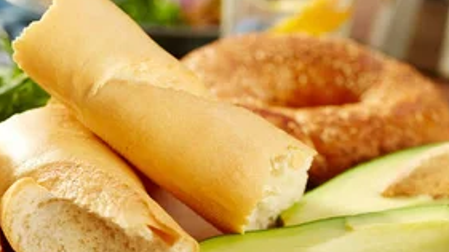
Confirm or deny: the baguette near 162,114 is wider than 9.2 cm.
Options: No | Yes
No
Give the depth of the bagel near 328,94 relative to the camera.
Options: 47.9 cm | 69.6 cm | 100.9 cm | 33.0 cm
69.6 cm
